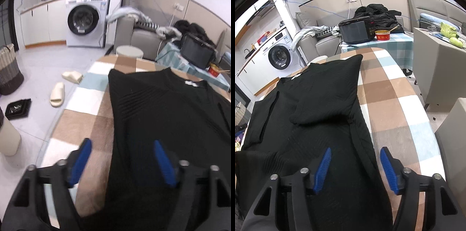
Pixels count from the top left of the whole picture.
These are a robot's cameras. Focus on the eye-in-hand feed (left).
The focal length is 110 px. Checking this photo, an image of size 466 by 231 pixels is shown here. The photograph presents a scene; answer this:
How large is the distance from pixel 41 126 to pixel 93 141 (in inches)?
27.38

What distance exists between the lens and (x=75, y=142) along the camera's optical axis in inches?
6.25

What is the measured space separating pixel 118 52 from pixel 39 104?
891 millimetres

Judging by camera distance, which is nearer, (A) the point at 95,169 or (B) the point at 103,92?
(A) the point at 95,169

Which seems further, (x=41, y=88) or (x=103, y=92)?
(x=41, y=88)

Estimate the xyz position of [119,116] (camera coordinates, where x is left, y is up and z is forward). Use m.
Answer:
(-0.006, -0.002, 0.178)

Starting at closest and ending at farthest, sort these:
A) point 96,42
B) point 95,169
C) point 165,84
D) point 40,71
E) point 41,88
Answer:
point 95,169 → point 165,84 → point 41,88 → point 40,71 → point 96,42

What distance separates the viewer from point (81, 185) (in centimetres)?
12.4

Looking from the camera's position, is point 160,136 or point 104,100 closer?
point 160,136

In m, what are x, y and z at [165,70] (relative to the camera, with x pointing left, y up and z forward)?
(-0.142, 0.126, 0.281)

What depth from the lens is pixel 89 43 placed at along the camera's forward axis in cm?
141.5

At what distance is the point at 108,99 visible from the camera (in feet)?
0.711

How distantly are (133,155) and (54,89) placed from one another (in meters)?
0.893

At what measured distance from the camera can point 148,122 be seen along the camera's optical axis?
7.11 inches

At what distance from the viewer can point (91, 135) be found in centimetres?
17.0

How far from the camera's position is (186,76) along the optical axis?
31.3cm

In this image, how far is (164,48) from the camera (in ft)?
3.501

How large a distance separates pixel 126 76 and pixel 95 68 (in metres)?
0.101

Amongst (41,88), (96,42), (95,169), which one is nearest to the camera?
(95,169)

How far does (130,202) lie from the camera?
0.349 ft

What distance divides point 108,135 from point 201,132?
0.576 feet

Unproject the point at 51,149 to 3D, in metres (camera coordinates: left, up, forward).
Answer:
(0.096, -0.052, 0.145)

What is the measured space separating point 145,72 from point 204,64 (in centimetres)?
76.5
